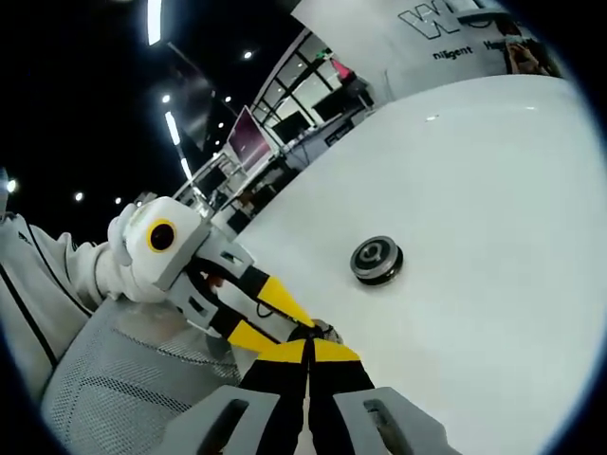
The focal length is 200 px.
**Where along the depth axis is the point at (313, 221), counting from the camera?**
31.9 centimeters

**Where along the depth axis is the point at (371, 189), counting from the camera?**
27.3 centimeters

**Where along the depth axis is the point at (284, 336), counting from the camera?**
17.5 centimeters

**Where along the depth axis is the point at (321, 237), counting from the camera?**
26.6 centimeters

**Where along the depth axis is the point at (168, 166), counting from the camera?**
355.7 centimeters

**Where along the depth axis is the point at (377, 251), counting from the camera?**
14.8 centimeters

